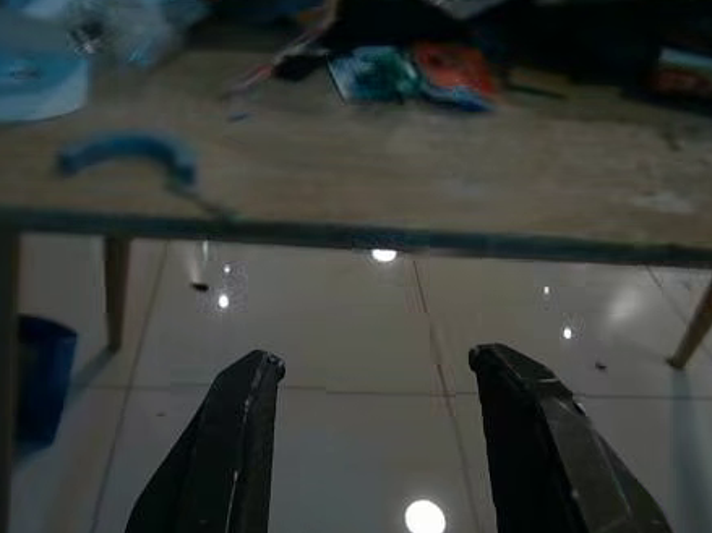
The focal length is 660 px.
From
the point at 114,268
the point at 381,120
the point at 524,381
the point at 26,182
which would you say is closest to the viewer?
the point at 524,381

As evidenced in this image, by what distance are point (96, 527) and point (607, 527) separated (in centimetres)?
101.8

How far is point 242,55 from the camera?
48.2 centimetres

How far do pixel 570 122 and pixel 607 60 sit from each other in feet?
0.351

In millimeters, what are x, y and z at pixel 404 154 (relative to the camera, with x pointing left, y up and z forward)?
(-27, 62, 373)

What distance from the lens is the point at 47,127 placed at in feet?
1.222

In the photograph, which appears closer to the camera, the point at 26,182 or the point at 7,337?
the point at 26,182

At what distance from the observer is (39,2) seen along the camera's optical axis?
1.450 feet

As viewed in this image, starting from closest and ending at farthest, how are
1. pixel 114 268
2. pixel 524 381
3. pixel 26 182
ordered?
pixel 524 381, pixel 26 182, pixel 114 268

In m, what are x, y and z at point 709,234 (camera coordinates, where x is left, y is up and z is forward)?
(-0.175, 0.016, 0.335)

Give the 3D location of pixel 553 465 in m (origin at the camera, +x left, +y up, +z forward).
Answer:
(-0.023, -0.023, 0.077)

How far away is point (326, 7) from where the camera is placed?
1.706 ft

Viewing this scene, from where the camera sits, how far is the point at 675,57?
0.458 metres

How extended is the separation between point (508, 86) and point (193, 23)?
0.759 ft

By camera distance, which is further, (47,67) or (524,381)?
(47,67)

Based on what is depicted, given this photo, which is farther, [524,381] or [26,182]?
[26,182]

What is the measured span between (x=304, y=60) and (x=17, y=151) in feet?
0.692

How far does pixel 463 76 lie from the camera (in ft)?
1.519

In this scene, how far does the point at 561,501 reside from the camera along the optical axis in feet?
0.240

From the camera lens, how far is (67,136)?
0.365 meters

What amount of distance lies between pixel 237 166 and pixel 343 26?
0.219 m

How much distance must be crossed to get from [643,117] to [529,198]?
0.145 metres

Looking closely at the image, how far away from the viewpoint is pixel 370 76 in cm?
45.2
